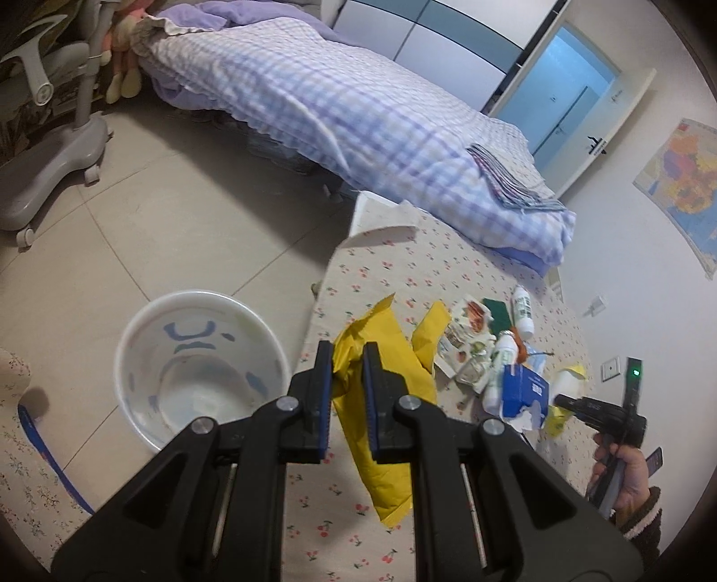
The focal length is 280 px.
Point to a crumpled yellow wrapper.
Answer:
(411, 384)

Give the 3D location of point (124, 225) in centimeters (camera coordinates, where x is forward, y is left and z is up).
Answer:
(56.3, 61.4, 15.4)

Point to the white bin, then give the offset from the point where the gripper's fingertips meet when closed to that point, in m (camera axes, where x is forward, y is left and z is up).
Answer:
[201, 367], offset (0.247, 0.230, -0.100)

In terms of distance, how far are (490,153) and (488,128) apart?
92.6cm

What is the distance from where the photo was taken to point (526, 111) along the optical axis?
274.1 centimetres

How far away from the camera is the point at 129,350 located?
0.678ft

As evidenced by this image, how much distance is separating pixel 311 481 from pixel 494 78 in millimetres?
2553

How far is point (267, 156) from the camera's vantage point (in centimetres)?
90.5

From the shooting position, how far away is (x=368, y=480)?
10.9 centimetres

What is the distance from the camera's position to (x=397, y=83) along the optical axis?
0.79 meters

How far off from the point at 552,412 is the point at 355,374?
387 mm

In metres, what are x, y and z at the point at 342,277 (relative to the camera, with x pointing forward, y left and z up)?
(0.354, 0.007, 0.005)

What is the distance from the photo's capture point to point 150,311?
0.23 meters

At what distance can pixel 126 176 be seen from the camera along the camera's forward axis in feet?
2.10

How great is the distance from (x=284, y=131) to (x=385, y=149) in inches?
10.18

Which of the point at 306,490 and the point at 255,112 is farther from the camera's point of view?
the point at 255,112

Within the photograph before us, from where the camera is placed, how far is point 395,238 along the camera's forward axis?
43.1 centimetres

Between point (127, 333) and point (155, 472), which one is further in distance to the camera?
point (127, 333)

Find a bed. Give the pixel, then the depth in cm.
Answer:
[336, 121], 54.4 cm

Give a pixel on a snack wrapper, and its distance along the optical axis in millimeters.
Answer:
[470,318], 327 millimeters

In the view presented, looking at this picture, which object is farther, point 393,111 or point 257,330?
point 393,111
